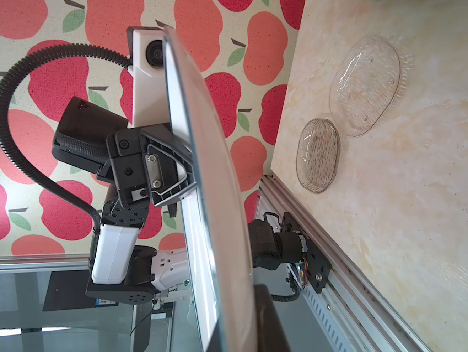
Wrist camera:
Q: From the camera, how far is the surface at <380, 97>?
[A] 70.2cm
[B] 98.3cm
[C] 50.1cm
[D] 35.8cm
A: [D] 35.8cm
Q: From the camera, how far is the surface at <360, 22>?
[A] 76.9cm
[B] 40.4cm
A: [B] 40.4cm
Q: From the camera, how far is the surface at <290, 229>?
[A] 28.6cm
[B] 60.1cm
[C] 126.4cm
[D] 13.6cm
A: [B] 60.1cm
